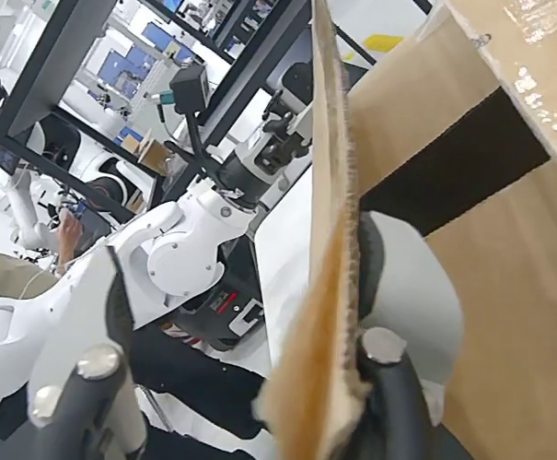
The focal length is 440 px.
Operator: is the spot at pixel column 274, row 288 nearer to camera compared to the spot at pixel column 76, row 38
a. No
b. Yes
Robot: b
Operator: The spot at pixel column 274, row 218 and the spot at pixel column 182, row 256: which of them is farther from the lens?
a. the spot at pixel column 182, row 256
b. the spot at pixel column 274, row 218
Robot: b
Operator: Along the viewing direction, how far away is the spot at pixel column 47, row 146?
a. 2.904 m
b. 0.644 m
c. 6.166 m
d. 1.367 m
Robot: d
